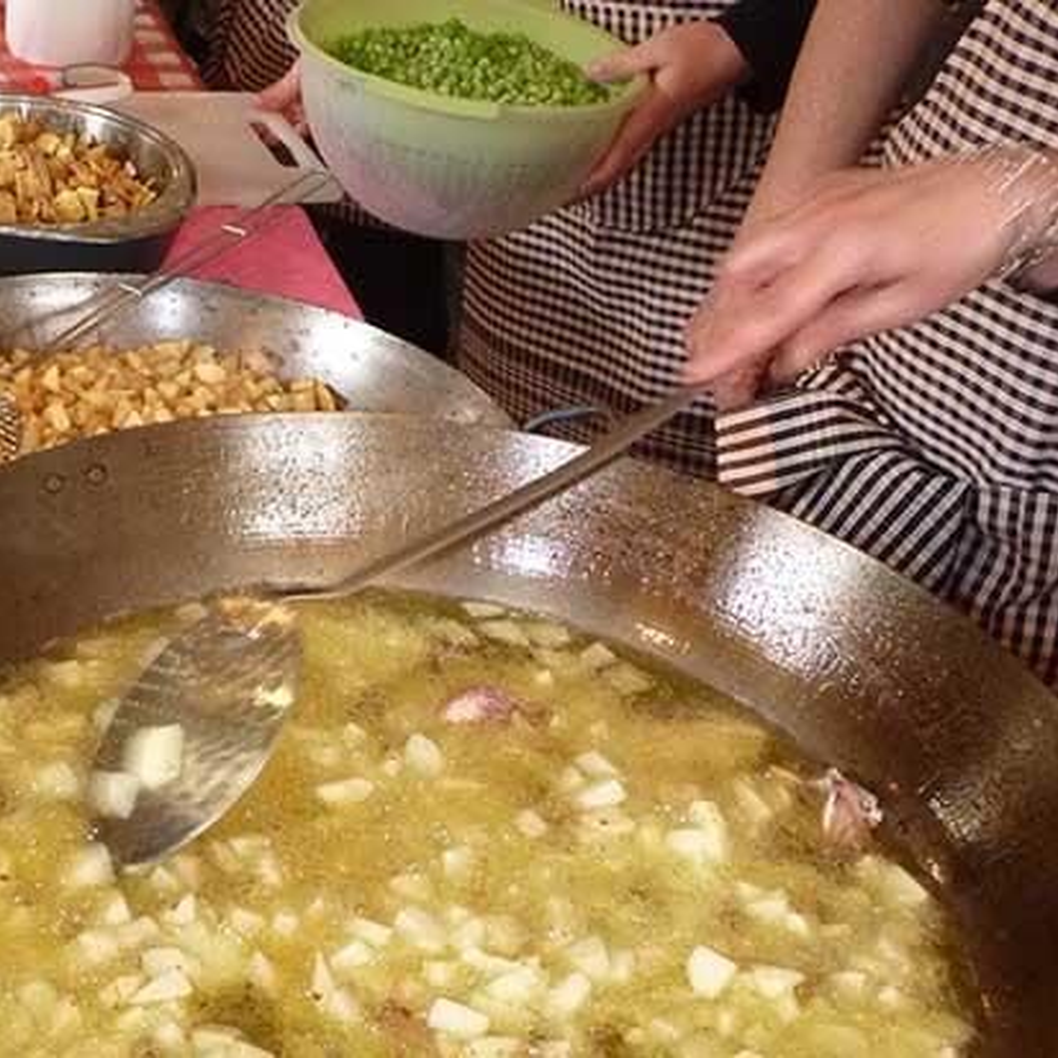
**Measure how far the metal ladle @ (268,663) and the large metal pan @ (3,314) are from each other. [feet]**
About 1.1 ft

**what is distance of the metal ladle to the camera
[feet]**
About 4.9 ft

